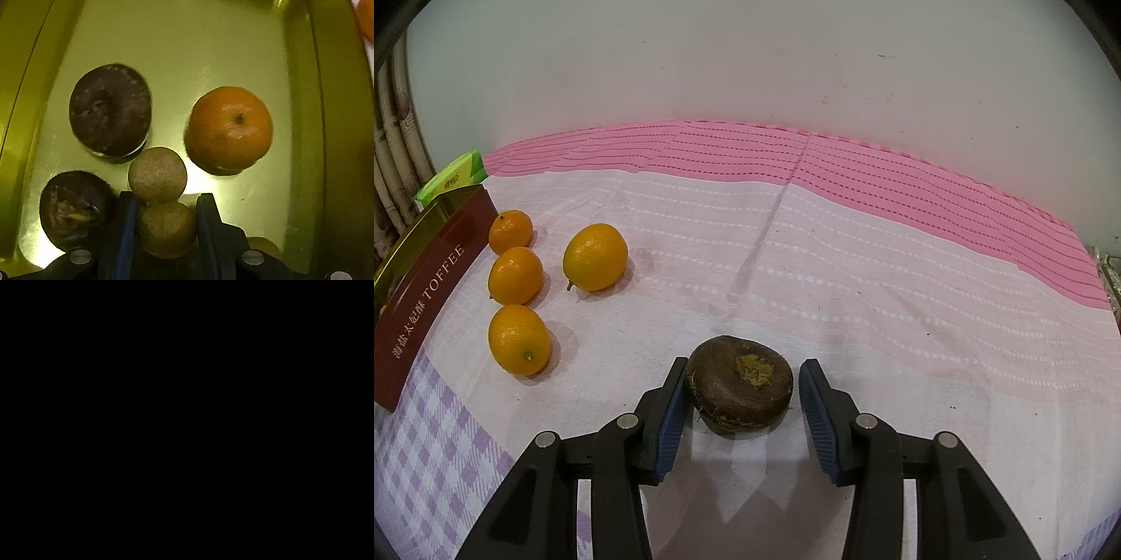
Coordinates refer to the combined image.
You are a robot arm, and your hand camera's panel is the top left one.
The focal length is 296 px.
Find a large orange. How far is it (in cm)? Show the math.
Location: (229, 128)
Edge pixels: (205, 94), (249, 167)
Size in pixels = √((249 - 205)² + (167 - 94)²) = 85 px
Actual size ≈ 3.7 cm
Depth = focal length · actual size / size in pixels = 296 · 3.7 / 85 = 12.9 cm
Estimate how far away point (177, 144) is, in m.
0.145
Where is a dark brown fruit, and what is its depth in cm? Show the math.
Location: (110, 109)
Edge pixels: (110, 64), (110, 160)
Size in pixels = 160 - 64 = 96 px
Actual size ≈ 4.2 cm
Depth = focal length · actual size / size in pixels = 296 · 4.2 / 96 = 13.0 cm
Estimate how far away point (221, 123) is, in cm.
12.0
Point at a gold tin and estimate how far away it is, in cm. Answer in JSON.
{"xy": [346, 97], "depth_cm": 12.8}
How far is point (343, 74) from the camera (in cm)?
13.2
